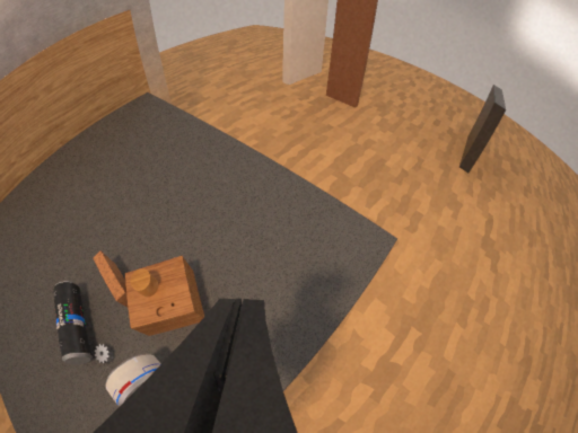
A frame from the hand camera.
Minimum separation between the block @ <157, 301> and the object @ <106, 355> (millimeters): 72 mm
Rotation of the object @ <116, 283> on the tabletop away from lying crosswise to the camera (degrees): 39°
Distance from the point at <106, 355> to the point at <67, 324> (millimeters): 79 mm
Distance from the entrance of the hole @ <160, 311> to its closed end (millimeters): 6 mm
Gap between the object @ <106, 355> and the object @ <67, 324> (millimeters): 7 mm
